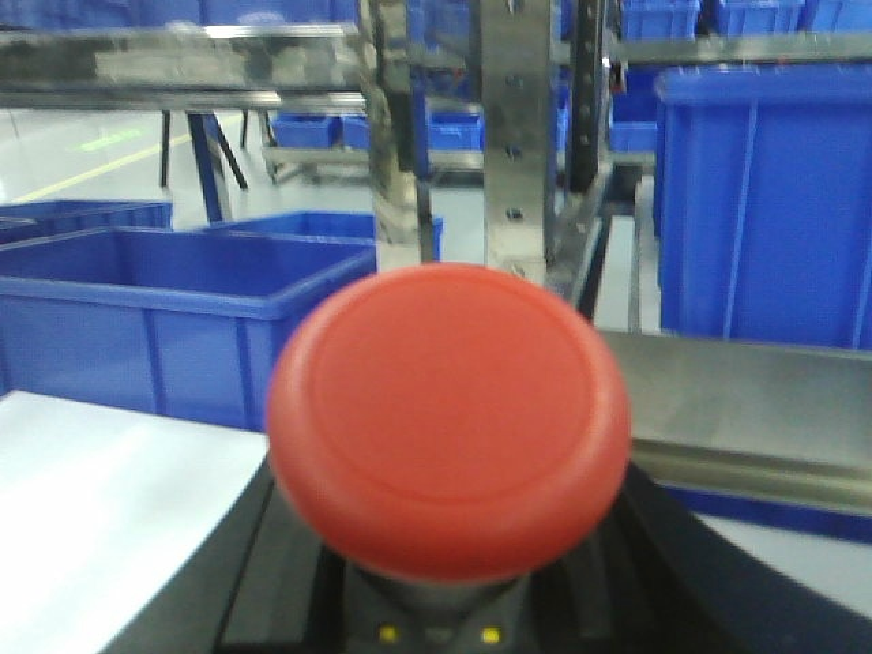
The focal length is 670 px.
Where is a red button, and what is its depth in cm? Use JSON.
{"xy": [450, 418], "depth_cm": 7.4}
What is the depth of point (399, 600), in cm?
8.2
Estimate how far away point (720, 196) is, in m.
0.395
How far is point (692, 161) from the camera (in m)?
0.391
